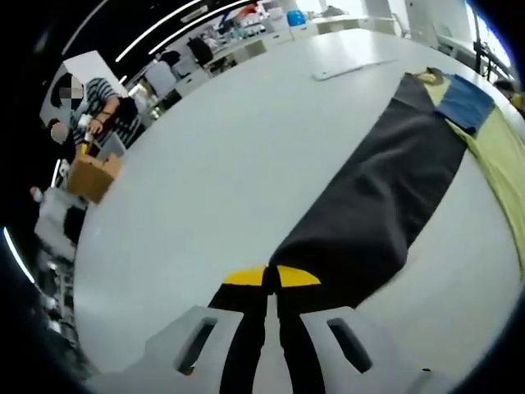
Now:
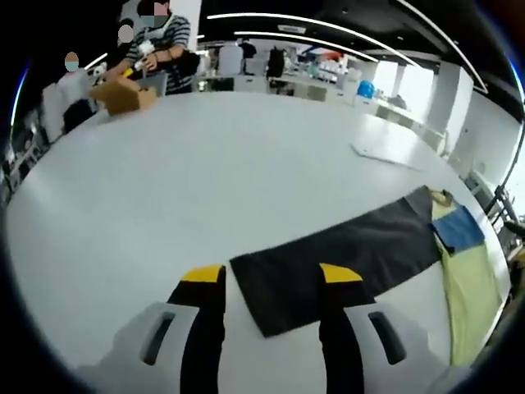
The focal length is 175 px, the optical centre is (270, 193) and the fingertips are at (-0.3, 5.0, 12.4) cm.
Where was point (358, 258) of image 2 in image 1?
[383, 196]
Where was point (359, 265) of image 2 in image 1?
[388, 204]
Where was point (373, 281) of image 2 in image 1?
[410, 218]
